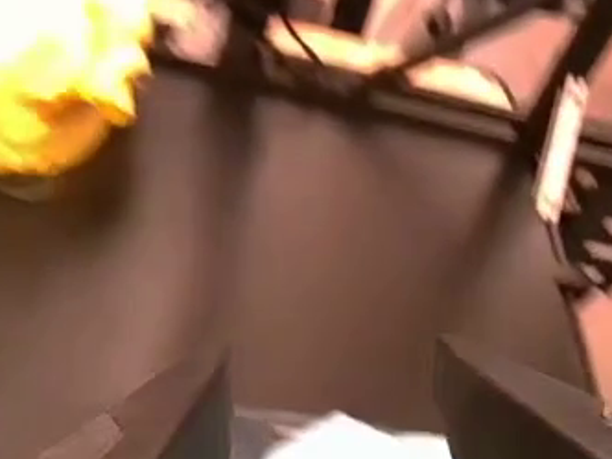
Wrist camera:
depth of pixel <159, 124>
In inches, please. 24.8 inches.
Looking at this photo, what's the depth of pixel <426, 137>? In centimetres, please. 72.4 centimetres.
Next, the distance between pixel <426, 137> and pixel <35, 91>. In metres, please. 0.442 metres.
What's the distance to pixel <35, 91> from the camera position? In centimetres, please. 45.0 centimetres.
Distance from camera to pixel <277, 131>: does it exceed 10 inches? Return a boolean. True
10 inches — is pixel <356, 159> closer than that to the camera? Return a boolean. False
